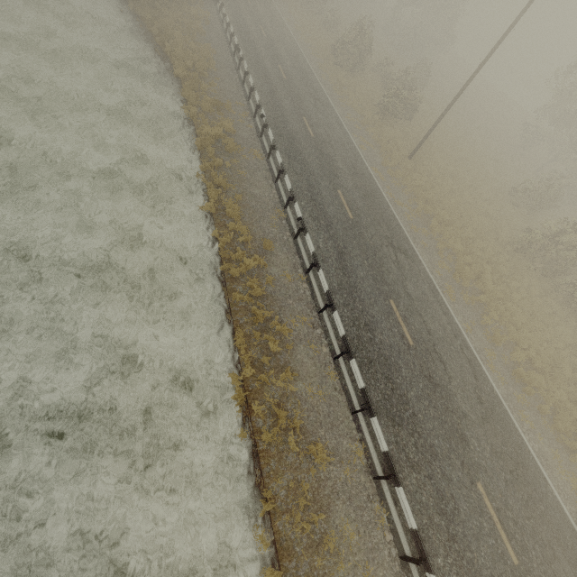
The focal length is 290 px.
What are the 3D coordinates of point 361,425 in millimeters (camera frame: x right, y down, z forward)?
(2529, 4792, 10055)

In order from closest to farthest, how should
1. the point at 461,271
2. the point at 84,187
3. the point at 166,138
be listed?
the point at 84,187 < the point at 166,138 < the point at 461,271

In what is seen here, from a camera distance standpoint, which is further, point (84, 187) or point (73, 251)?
point (84, 187)

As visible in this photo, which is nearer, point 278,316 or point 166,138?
point 278,316

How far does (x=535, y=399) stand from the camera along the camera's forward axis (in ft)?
44.5

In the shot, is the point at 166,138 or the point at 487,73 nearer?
the point at 166,138

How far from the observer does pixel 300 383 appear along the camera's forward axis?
10.3 metres

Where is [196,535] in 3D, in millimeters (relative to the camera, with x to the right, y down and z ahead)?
(-2464, 6665, 7770)

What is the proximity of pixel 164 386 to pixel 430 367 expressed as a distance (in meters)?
10.4

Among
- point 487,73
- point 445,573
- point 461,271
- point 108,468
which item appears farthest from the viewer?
point 487,73

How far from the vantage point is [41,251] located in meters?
10.4

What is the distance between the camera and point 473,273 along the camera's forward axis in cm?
1745

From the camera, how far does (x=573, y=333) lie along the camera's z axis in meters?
17.4

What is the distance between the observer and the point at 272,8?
3125 centimetres

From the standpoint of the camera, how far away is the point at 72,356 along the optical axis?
8.99 m

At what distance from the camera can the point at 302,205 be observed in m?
15.3

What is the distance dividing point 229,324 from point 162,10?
1057 inches

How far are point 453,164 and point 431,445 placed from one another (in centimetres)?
2319

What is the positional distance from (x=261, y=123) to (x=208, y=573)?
21.0 m

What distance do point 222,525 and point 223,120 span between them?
63.4 feet
